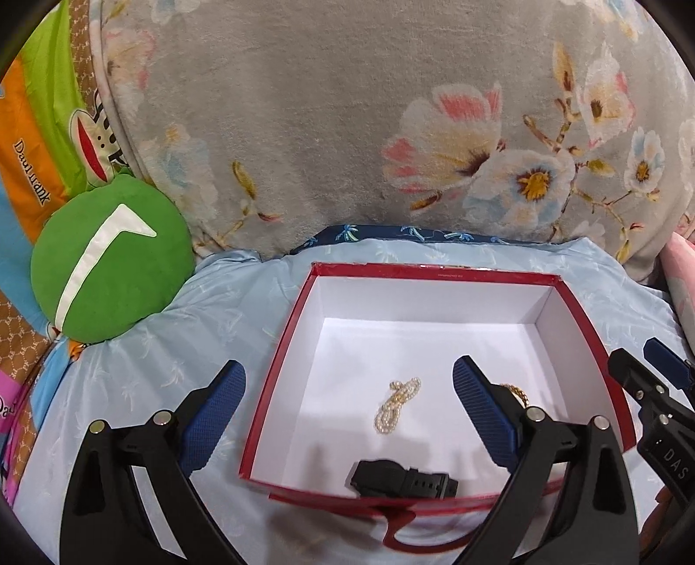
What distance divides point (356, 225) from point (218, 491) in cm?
41.3

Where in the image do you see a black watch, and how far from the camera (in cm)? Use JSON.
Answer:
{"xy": [401, 477], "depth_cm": 17.3}

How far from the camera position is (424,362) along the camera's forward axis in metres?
0.301

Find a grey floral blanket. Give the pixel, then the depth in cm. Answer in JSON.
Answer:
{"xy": [347, 129], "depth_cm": 32.4}

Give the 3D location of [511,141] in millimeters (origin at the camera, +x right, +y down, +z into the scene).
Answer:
(243, -210, 305)

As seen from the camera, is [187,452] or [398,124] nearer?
[187,452]

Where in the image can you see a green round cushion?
(111,266)

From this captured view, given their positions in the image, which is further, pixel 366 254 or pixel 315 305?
pixel 366 254

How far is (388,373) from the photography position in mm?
292

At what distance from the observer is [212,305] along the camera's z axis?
1.254ft

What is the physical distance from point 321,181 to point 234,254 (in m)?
0.228

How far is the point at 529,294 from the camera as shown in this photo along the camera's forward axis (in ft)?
0.973

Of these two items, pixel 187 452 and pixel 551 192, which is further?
pixel 551 192

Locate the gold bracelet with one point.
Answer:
(517, 392)

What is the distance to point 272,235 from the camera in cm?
46.4

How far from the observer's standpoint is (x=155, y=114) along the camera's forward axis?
0.289 meters

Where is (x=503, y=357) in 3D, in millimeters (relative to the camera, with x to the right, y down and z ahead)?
(198, 96, 292)

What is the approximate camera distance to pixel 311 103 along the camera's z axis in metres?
0.297

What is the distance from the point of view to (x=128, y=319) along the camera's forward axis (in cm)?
35.5

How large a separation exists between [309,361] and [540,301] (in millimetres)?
316

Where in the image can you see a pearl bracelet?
(397, 403)

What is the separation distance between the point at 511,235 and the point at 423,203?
19.0 cm

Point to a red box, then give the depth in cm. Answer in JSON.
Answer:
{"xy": [434, 272], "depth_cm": 30.1}
